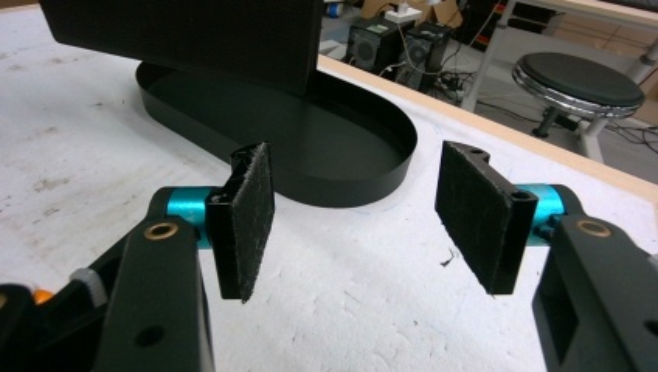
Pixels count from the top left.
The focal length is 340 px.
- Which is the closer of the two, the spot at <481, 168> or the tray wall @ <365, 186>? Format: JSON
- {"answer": "spot at <481, 168>"}
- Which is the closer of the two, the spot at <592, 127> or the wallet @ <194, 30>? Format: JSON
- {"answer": "wallet @ <194, 30>"}
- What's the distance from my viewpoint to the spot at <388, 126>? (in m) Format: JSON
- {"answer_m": 0.346}
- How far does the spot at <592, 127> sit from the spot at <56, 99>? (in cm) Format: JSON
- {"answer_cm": 191.0}
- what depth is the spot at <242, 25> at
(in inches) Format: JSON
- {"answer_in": 8.6}
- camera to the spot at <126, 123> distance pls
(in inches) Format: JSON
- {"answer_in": 12.3}
